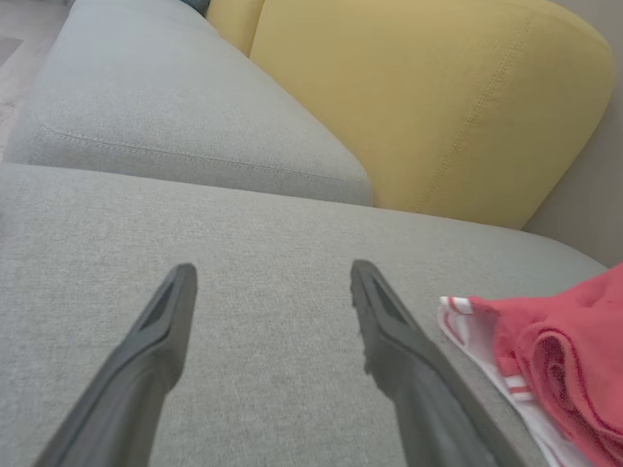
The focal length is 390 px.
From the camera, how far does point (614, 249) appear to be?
72.3cm

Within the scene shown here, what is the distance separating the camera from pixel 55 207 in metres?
0.257

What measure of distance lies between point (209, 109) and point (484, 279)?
455mm

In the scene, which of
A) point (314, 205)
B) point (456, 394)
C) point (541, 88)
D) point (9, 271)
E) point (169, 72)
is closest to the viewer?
point (456, 394)

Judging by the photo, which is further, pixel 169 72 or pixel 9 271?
pixel 169 72

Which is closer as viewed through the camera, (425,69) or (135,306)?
(135,306)

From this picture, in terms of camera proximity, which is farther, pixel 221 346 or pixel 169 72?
pixel 169 72

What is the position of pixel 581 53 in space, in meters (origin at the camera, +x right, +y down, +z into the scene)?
(0.408, -0.274, 0.623)

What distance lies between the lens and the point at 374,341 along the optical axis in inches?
3.33

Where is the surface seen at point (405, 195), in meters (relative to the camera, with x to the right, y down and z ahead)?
(0.164, -0.067, 0.716)

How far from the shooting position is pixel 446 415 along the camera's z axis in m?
0.066

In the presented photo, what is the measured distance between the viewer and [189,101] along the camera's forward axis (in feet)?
1.963

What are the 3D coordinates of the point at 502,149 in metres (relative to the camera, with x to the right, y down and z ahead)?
(0.306, -0.136, 0.662)

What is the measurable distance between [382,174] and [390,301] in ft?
2.246

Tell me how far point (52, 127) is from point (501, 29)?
63.8 cm

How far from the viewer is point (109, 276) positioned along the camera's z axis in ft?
0.711

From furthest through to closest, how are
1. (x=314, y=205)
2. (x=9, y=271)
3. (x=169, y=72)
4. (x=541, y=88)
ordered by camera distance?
(x=169, y=72)
(x=541, y=88)
(x=314, y=205)
(x=9, y=271)

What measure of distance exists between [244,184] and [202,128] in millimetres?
101

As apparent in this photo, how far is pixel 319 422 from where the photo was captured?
189 mm

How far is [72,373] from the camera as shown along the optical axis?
16.2 centimetres

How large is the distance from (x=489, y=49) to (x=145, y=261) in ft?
1.952

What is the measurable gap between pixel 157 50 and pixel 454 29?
1.932 ft

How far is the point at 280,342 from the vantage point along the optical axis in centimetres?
22.2
